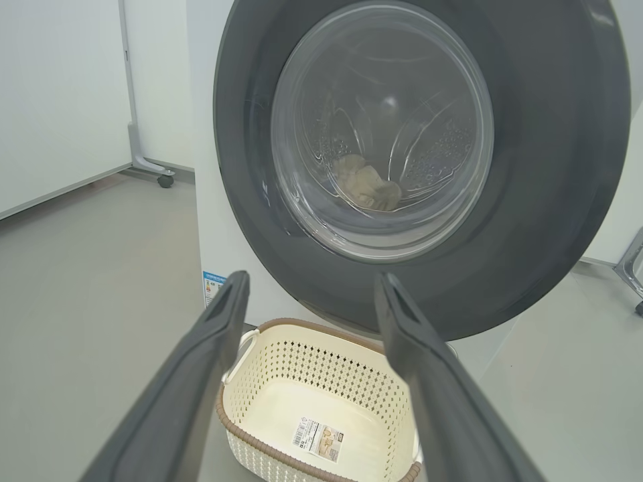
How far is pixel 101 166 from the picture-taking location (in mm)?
1273

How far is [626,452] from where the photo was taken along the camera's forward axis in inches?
24.18

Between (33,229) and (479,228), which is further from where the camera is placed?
(33,229)

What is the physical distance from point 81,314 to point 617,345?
136.6 centimetres

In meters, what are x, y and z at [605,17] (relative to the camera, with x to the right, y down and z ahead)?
(0.192, -0.151, 0.210)

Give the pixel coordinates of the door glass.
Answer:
(382, 127)

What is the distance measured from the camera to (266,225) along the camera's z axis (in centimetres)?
53.1

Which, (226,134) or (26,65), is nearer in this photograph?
(226,134)

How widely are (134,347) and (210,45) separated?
60.0cm

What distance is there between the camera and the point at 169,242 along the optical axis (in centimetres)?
103.2

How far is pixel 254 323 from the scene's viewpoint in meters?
0.720

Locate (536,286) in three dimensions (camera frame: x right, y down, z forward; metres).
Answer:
(0.192, 0.041, 0.295)

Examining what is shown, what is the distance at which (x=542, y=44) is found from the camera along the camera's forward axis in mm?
240

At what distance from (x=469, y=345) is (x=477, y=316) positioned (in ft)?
0.935

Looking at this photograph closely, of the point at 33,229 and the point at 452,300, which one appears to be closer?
the point at 452,300

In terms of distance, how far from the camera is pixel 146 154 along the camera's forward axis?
4.832 feet

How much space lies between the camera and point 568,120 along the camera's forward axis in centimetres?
24.6

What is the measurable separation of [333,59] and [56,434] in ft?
2.391
